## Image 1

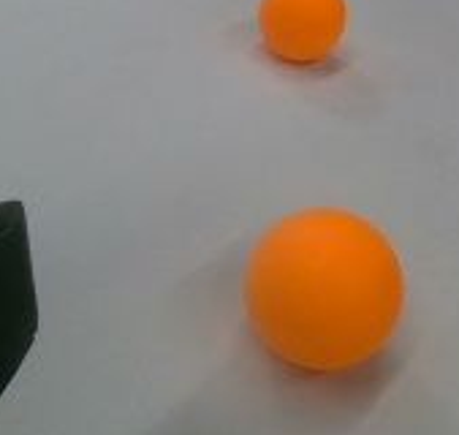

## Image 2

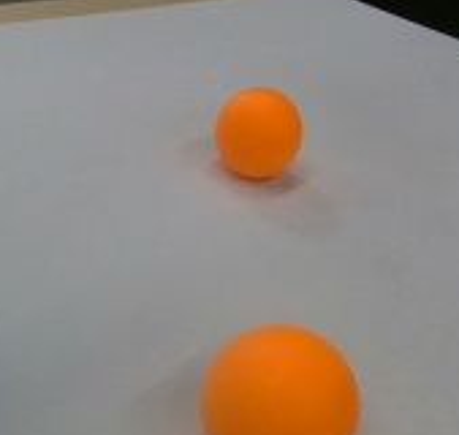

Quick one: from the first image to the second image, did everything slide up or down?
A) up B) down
B
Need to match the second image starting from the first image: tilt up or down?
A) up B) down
A
